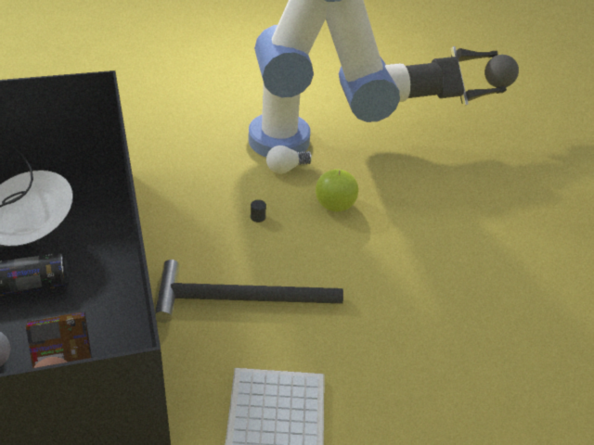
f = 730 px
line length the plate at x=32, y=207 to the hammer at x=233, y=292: 36 cm
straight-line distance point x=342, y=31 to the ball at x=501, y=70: 36 cm
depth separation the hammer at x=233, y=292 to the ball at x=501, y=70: 29 cm
